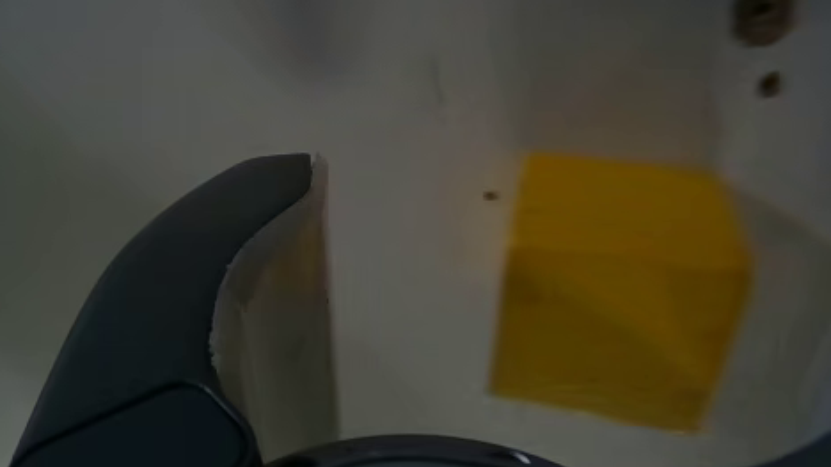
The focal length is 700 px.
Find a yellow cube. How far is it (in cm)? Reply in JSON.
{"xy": [620, 286], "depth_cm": 11.3}
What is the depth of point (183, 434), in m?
0.07
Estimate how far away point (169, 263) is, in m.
0.09
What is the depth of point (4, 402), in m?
0.28
